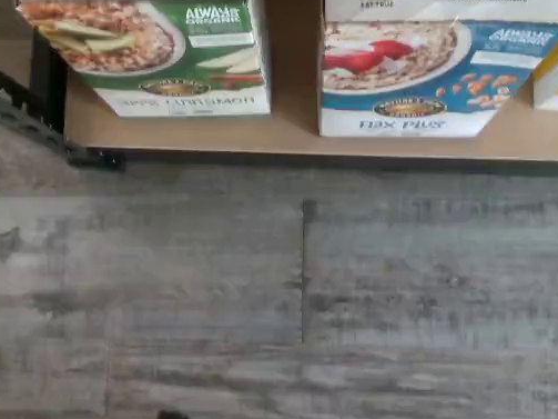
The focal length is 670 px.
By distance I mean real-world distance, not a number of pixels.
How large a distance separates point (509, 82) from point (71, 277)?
1.388 ft

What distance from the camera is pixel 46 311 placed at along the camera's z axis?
62.7 cm

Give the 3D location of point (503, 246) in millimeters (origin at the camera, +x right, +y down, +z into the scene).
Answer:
(203, 33, 607)

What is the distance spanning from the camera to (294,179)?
2.056 feet

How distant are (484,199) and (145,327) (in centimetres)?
33.3

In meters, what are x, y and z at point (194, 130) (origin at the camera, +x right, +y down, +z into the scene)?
(-0.070, -0.065, 0.554)

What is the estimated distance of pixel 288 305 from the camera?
61.2 centimetres

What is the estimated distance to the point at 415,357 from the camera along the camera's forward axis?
59.9cm

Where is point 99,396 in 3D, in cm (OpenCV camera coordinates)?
(-16.5, 17.1, 61.6)

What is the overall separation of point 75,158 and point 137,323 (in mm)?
161

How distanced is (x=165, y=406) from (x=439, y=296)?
0.269m

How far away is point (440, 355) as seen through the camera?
0.598m

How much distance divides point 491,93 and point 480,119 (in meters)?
0.055

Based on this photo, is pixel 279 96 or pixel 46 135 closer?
pixel 46 135

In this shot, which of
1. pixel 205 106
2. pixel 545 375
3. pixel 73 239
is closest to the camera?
pixel 205 106

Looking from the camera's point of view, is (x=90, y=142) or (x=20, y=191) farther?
(x=20, y=191)

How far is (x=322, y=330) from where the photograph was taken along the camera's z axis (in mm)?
607

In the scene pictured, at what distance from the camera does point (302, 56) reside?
0.554 m

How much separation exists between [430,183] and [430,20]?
289 millimetres

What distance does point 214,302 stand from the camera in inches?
24.29

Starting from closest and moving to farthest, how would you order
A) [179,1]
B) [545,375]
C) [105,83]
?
[179,1]
[105,83]
[545,375]

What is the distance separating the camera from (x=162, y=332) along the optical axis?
0.617 m

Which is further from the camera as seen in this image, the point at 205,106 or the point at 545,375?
the point at 545,375
